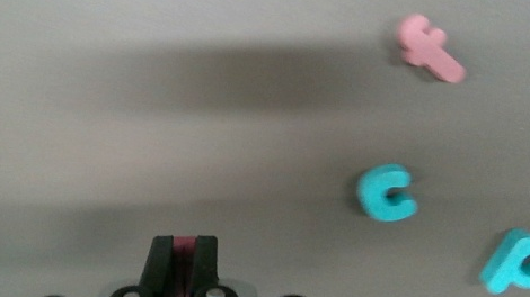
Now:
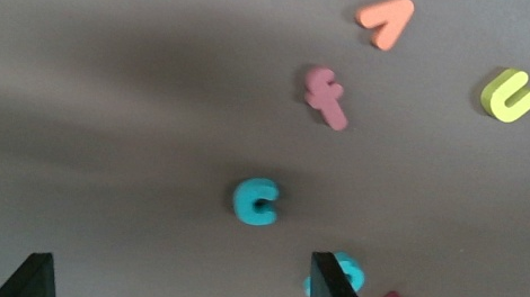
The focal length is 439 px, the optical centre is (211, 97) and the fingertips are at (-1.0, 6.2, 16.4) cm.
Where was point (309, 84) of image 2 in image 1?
[402, 41]
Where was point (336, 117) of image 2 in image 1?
[449, 68]
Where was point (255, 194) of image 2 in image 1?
[382, 185]
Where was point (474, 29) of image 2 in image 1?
out of view
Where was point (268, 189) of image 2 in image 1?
[396, 175]
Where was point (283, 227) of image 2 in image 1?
[429, 215]
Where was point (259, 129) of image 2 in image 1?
[360, 109]
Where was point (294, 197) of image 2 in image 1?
[431, 176]
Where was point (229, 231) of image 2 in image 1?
[368, 234]
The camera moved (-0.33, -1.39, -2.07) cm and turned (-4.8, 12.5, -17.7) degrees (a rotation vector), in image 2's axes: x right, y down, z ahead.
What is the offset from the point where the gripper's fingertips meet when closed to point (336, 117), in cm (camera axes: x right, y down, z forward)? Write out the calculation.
Same point in image 1: (449, 68)
Lens distortion: small
Without the rotation = (449, 68) rotated by (4.8, -12.5, 17.7) degrees = (341, 89)
Disparity in y = 89 − 117 = -28 px
Pixels from centre = 89 − 97 = -8 px
Depth = (focal length × move down − pixels from centre × move ahead) / disparity = (439 × (-1.39) − (-8) × (-2.07)) / (-28) = (-610.21 − 16.56) / (-28) = -626.77 / (-28) = 22.4 cm
Right of the camera = (x − centre x) × depth / focal length = (336 − 211) × 22.4 / 439 = 6.4 cm
Down from the camera = (y − centre y) × depth / focal length = (117 − 97) × 22.4 / 439 = 1.0 cm
From the fingertips = (right, down, depth) − fingertips = (6.4, 1.0, 22.4) − (-1.0, 6.2, 16.4) = (7.4, -5.2, 6.0) cm
Would closing now pinch that exact spot? no
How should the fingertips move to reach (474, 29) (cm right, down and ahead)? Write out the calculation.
Same point in image 1: out of view, so can't triangulate
Depth by eye ≈ 21.4 cm
Right of the camera ≈ 13.0 cm
Down from the camera ≈ -3.3 cm
From the fingertips = (right, down, depth) − fingertips = (13.0, -3.3, 21.4) − (-1.0, 6.2, 16.4) = (14.0, -9.5, 5.0) cm
Would closing now pinch that exact spot? no
